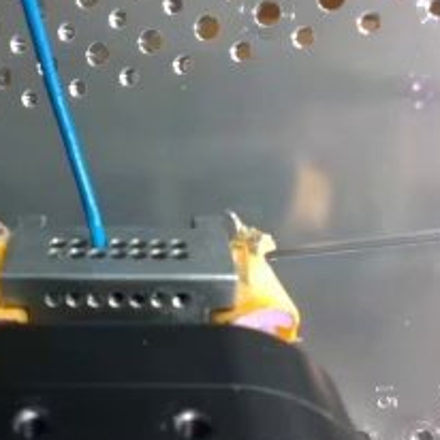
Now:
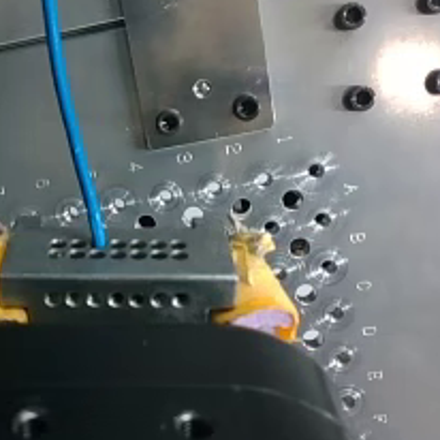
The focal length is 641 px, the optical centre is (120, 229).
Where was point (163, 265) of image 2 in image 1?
moved
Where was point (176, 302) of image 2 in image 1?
moved
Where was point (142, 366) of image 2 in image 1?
on the gripper
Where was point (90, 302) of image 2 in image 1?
moved
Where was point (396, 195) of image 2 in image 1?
out of view
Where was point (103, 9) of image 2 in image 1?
out of view
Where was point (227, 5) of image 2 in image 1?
out of view
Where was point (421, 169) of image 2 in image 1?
out of view
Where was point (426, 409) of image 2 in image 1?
out of view
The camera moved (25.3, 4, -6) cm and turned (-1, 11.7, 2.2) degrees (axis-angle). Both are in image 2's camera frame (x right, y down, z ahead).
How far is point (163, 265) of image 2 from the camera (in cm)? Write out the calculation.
Same point in image 1: it moved, so can't triangulate
Estimated depth ≈ 11.4 cm
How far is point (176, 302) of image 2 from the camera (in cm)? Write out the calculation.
Same point in image 1: it moved, so can't triangulate
Estimated depth ≈ 11.3 cm
